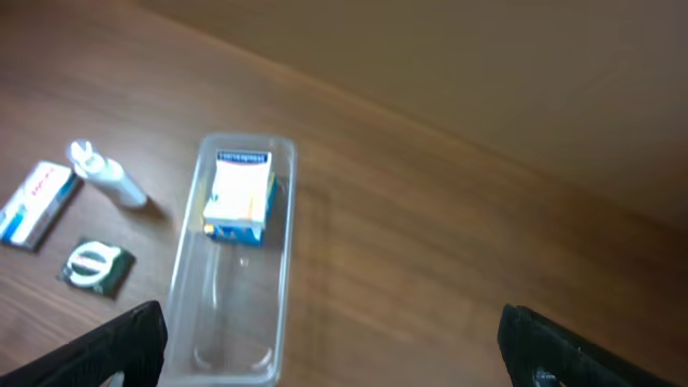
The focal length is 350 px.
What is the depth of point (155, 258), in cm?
50.0
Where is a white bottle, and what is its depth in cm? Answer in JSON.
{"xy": [99, 170], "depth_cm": 43.4}
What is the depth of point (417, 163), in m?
0.630
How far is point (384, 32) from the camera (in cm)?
53.7
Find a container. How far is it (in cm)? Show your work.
Position in the image: (226, 315)
Edges: (176, 257), (288, 266)
Size in the image = √((288 - 176)² + (266 - 257)²) = 112 px
Real size ≈ 16.2 cm
Depth = focal length · real size / size in the image = 350 · 16.2 / 112 = 50.6 cm
